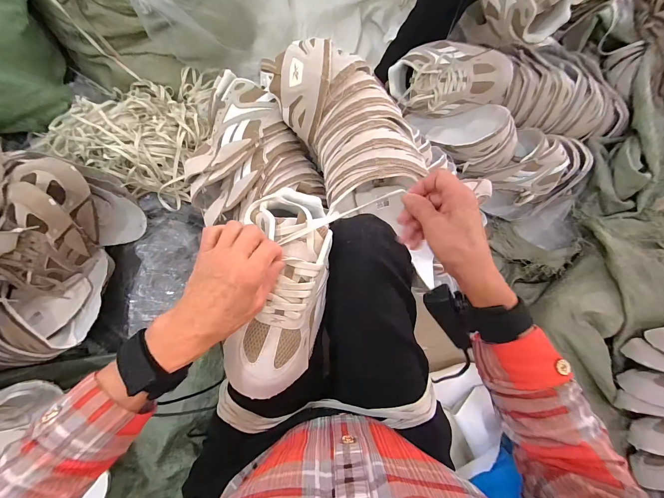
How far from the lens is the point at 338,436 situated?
0.26 m

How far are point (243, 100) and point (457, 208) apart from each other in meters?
0.38

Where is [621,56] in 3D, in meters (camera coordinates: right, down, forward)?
(0.750, -0.500, 0.730)

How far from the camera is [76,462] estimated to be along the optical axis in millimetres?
212

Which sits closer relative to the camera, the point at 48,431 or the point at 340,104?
the point at 48,431

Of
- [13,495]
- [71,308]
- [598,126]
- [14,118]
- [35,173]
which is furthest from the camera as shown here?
[598,126]

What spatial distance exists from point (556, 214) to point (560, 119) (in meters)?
0.26

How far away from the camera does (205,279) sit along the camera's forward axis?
0.26 meters

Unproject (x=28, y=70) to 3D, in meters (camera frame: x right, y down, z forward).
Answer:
(-0.713, -0.420, 0.661)

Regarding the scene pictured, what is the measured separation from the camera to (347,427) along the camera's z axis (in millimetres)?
284

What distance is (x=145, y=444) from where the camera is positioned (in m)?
0.57

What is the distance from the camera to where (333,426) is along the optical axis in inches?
11.35

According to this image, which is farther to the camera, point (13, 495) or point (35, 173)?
point (35, 173)

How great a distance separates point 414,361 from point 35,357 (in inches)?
27.53

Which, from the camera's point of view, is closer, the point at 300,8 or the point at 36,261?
the point at 36,261

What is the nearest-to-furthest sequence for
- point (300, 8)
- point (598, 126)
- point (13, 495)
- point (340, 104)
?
1. point (13, 495)
2. point (340, 104)
3. point (598, 126)
4. point (300, 8)

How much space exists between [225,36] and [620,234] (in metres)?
1.15

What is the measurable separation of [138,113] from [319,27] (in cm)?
61.5

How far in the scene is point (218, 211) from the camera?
1.579ft

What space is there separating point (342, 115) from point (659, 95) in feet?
3.06

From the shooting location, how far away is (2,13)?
620mm

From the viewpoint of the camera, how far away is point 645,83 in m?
0.70

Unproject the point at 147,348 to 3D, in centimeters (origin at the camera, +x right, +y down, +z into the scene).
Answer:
(-15.8, 8.5, 24.0)
